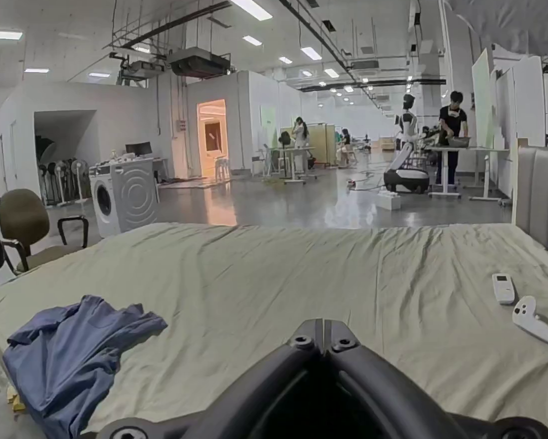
**Question:** Give me the range from the camera to the spot at (242, 105).
A. 3.63 m B. 10.25 m C. 7.25 m D. 5.13 m
**Answer:** C. 7.25 m

**Question:** Of the spot at (282, 0) and the spot at (424, 205), which has the smaller depth?
A. the spot at (282, 0) B. the spot at (424, 205)
**Answer:** B. the spot at (424, 205)

**Question:** Compare the spot at (113, 103) with the spot at (254, 9): which one is closer to the camera?
A. the spot at (254, 9) B. the spot at (113, 103)
**Answer:** A. the spot at (254, 9)

**Question:** Next, the distance between the spot at (113, 103) and the spot at (242, 105).
A. 7.23 m B. 3.61 m
**Answer:** B. 3.61 m

**Question:** How far does the camera sit from the spot at (127, 271)?
A. 0.95 m B. 2.07 m
**Answer:** A. 0.95 m

**Question:** I want to know how far the spot at (398, 19) is from the camera.
A. 15.09 m B. 6.06 m C. 9.56 m D. 3.84 m
**Answer:** B. 6.06 m

